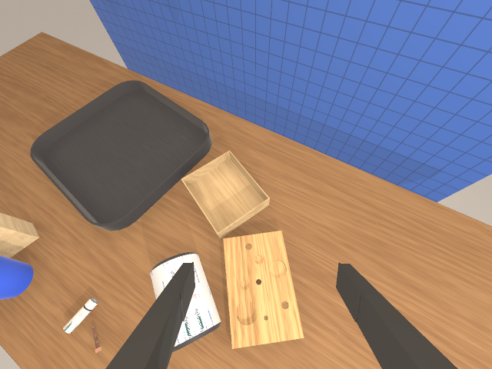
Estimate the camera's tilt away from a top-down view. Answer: around 27°
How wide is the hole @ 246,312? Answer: around 3.2 cm
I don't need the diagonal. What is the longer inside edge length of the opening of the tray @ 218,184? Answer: around 12.8 cm
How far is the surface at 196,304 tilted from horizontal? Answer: around 33°
